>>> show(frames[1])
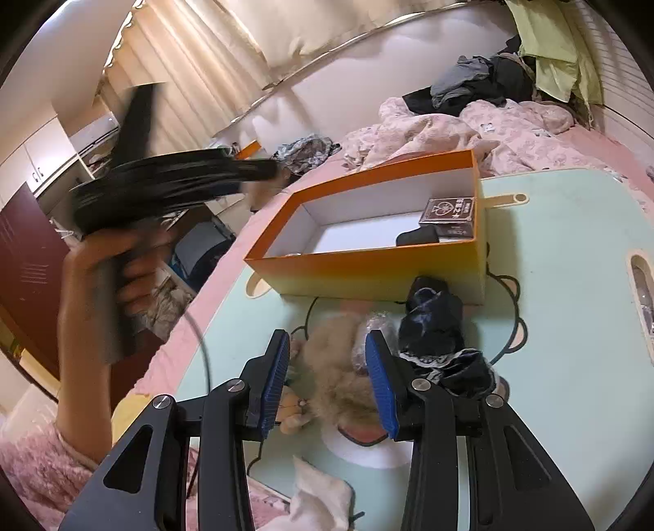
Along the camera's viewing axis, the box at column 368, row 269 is 0.186 m out.
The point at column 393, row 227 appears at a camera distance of 0.277 m.
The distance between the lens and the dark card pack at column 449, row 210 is 0.212 m.
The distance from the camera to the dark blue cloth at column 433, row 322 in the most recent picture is 0.130 m.
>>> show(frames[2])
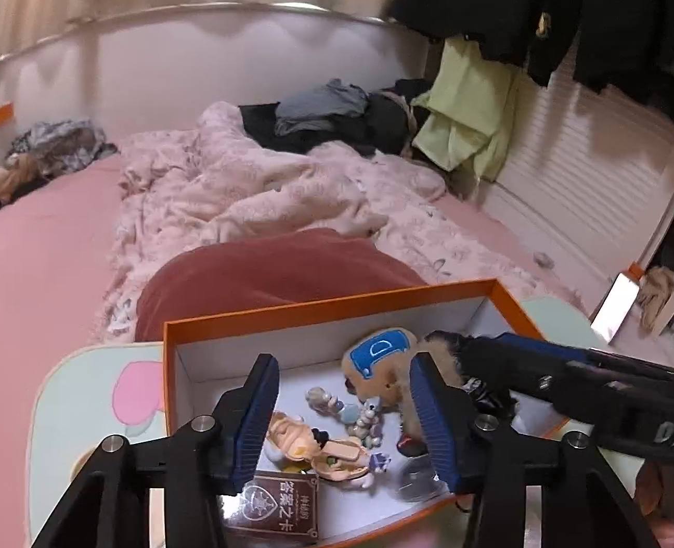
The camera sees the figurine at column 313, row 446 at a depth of 0.166 m.
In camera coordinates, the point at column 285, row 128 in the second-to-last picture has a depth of 1.431 m.
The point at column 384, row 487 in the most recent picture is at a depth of 0.165 m.
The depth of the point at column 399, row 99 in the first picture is 0.840 m.
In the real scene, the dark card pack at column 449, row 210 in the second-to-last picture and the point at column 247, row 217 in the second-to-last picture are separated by 1.513 m, point to point.
